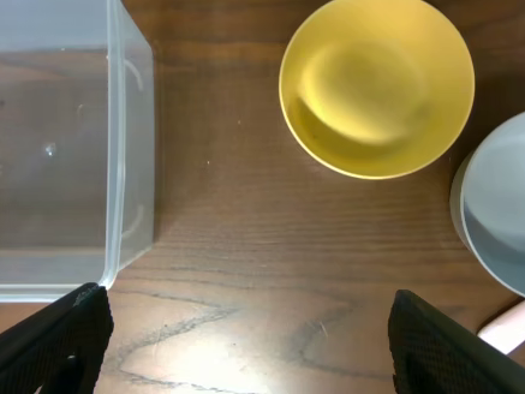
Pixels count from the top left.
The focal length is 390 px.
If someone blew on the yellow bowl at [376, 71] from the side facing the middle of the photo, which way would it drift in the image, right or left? Right
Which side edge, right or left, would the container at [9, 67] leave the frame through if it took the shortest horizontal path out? Left
